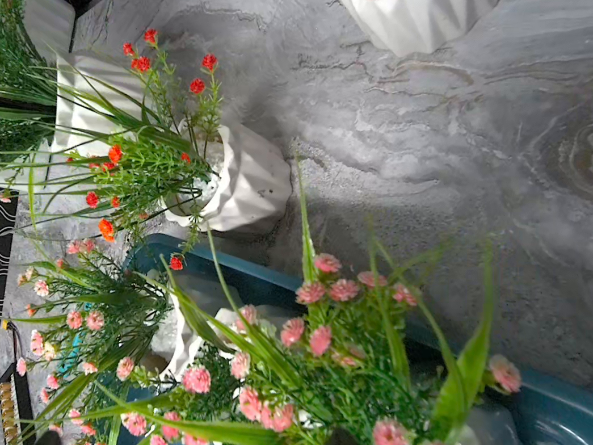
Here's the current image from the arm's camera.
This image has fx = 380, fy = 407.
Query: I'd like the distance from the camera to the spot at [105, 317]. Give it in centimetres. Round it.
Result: 23
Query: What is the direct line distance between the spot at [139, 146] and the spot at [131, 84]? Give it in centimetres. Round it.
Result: 7
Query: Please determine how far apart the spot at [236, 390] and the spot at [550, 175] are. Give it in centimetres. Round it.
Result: 21
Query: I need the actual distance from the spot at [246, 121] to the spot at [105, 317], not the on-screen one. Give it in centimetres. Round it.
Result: 22
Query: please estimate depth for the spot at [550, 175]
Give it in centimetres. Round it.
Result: 26
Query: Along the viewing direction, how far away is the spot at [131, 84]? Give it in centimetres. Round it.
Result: 25
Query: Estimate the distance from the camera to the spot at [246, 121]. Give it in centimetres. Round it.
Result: 37
